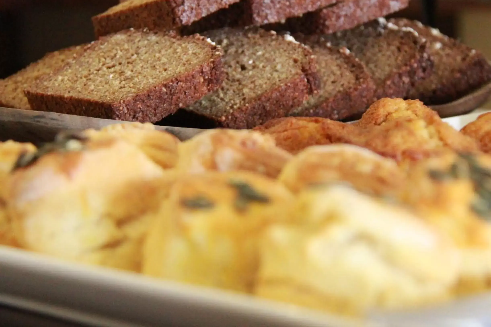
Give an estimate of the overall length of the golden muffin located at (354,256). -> 6.0 cm
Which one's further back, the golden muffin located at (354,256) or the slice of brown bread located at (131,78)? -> The slice of brown bread
